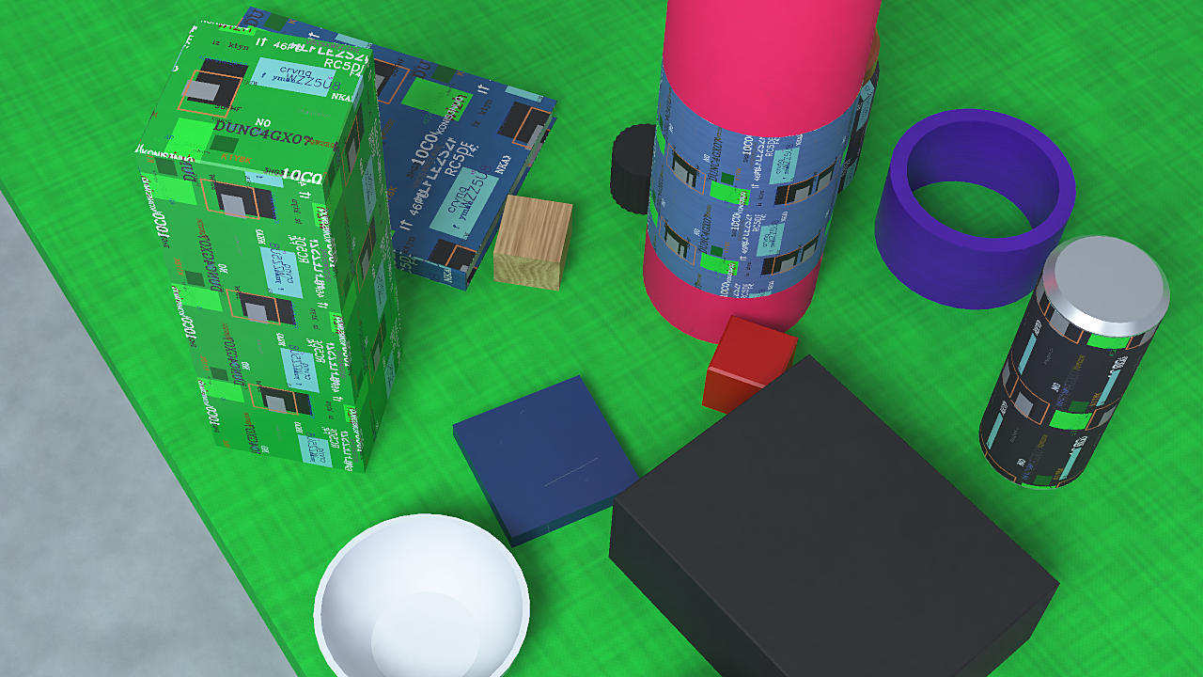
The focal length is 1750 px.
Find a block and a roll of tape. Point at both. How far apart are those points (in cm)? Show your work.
Block: at (533, 243), depth ≈ 86.8 cm
Roll of tape: at (987, 164), depth ≈ 91.7 cm
Difference in the image plane ≈ 23.9 cm
Depth difference = 91.7 - 86.8 = 4.9 cm
Total distance = √(difference in the image plane² + depth difference²) = √(23.9² + 4.9²) = 24.4 cm
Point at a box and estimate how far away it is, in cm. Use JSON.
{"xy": [823, 546], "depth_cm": 74.1}
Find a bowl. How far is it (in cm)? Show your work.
Position in the image: (422, 602)
Edge pixels: (316, 595), (527, 595)
Span in pixels = 527 - 316 = 211 px
Actual span ≈ 8.9 cm
Distance from the camera = focal length · actual span / span in pixels = 1750 · 8.9 / 211 = 73.8 cm
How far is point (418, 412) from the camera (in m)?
0.837
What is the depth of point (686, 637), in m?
0.773
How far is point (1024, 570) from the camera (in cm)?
73.8
